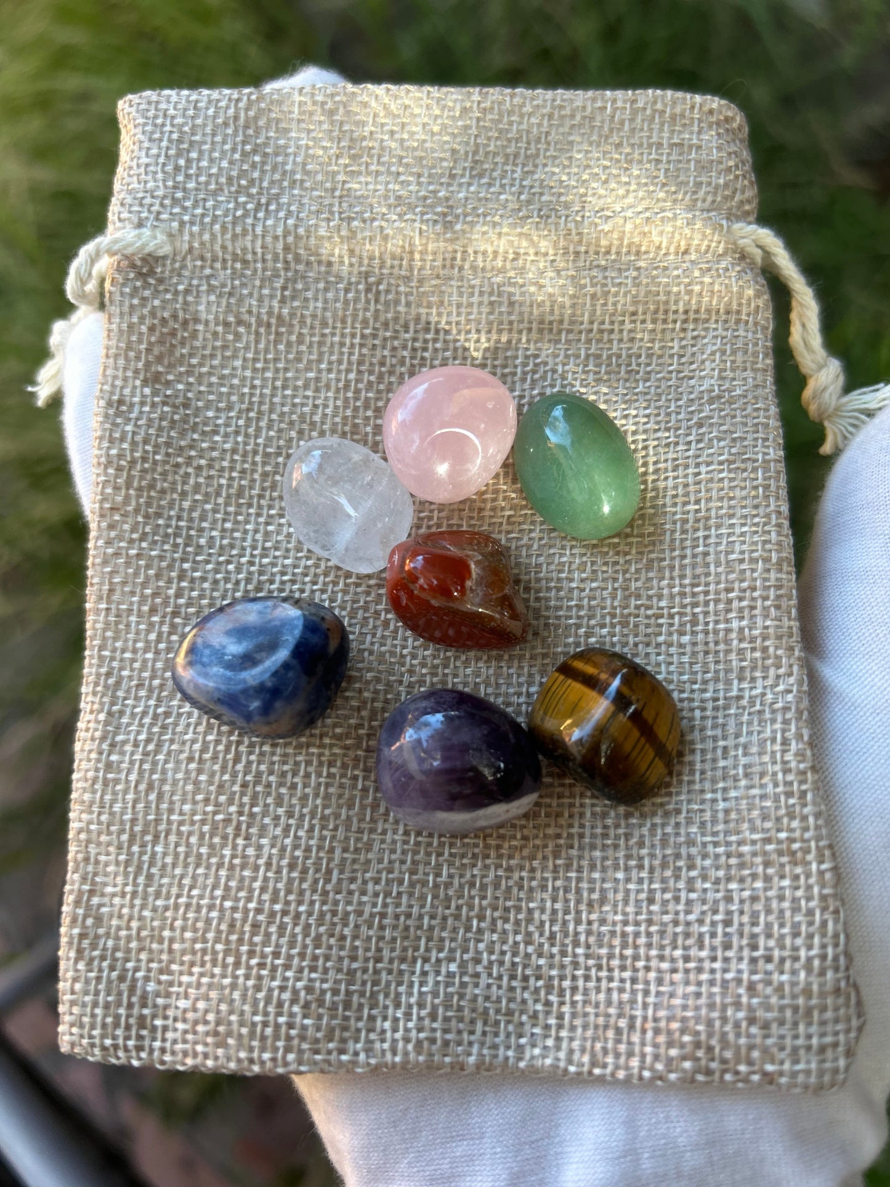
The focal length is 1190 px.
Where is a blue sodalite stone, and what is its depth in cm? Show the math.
Location: (263, 664)
Endpoints: (173, 676), (347, 654)
Span in pixels = √((347 − 173)² + (676 − 654)²) = 175 px
Physical span ≈ 2.2 cm
Depth = focal length × physical span / span in pixels = 1190 × 2.2 / 175 = 15.0 cm
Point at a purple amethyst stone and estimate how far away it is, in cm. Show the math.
Location: (456, 764)
Endpoints: (379, 742), (540, 786)
Span in pixels = √((540 − 379)² + (786 − 742)²) = 167 px
Physical span ≈ 2.1 cm
Depth = focal length × physical span / span in pixels = 1190 × 2.1 / 167 = 15.0 cm
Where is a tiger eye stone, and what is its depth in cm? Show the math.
Location: (608, 724)
Endpoints: (557, 668), (661, 782)
Span in pixels = √((661 − 557)² + (782 − 668)²) = 154 px
Physical span ≈ 1.9 cm
Depth = focal length × physical span / span in pixels = 1190 × 1.9 / 154 = 14.7 cm
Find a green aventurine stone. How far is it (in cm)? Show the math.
Location: (576, 467)
Endpoints: (540, 399), (613, 534)
Span in pixels = √((613 − 540)² + (534 − 399)²) = 153 px
Physical span ≈ 2.0 cm
Depth = focal length × physical span / span in pixels = 1190 × 2.0 / 153 = 15.6 cm
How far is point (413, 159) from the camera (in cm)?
17.4
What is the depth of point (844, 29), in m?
0.232
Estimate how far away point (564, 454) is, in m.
0.157
